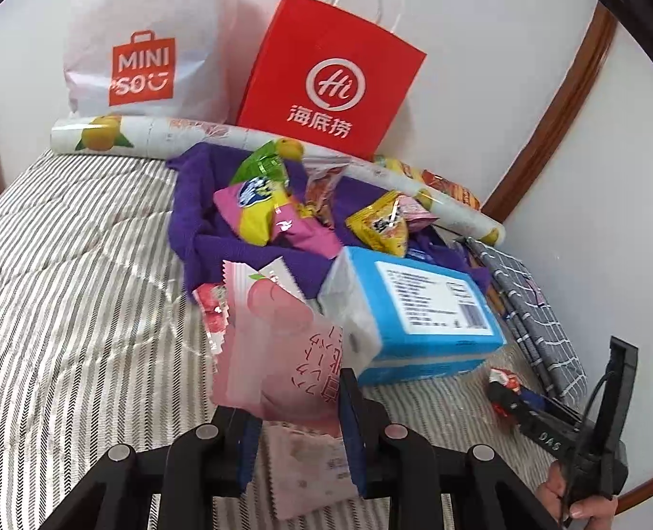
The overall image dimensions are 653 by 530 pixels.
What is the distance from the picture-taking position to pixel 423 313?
19.6 cm

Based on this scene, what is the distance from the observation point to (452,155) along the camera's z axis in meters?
0.629

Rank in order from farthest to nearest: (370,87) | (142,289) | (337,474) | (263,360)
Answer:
(370,87), (142,289), (337,474), (263,360)

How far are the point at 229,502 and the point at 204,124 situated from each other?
0.380 meters

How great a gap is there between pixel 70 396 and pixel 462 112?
0.759 meters

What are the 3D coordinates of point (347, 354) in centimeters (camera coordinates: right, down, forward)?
(1.5, 6.1, 19.4)

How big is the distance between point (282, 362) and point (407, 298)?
12.9cm

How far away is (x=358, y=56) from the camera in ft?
1.119

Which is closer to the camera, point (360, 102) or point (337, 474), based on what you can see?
point (337, 474)

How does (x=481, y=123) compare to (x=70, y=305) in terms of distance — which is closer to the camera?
(x=70, y=305)

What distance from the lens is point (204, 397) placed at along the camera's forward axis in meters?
0.146

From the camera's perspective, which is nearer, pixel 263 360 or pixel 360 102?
pixel 263 360

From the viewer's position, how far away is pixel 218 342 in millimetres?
175

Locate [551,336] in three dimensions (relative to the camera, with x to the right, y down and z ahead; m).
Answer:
(0.413, 0.111, 0.409)

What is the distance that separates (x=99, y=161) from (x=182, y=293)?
0.834 ft

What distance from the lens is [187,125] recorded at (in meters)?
0.306

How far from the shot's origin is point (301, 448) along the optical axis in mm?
133

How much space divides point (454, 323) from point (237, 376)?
0.174 m

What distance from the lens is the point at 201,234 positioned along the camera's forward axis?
0.192 m

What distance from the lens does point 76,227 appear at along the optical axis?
19.3 cm

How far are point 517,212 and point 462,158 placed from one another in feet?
0.768

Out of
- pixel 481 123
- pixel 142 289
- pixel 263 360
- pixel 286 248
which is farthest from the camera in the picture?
pixel 481 123

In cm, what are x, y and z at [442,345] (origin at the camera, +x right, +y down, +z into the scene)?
(8.2, 5.3, 18.8)
